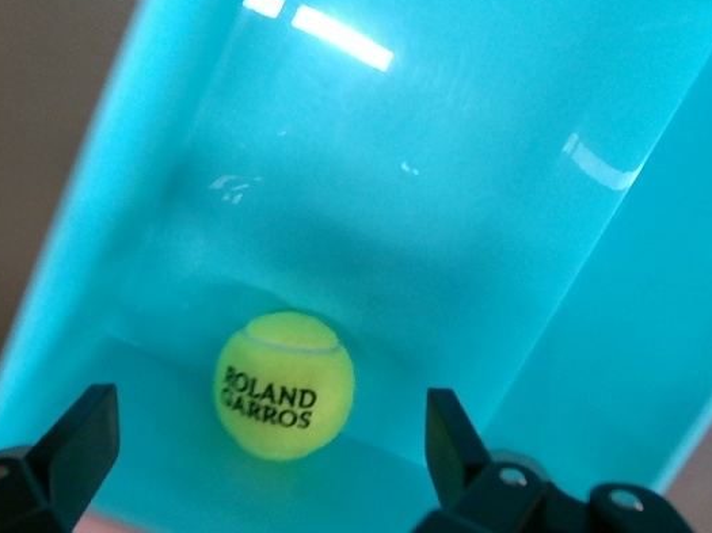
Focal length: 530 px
Verify: width of the small fuzzy yellow-green tennis ball at <285, 383> > 1 inch? (Y/N) -> Y
What's the distance to the small fuzzy yellow-green tennis ball at <285, 383> from the camera position, in inches? -> Around 9.1 inches.
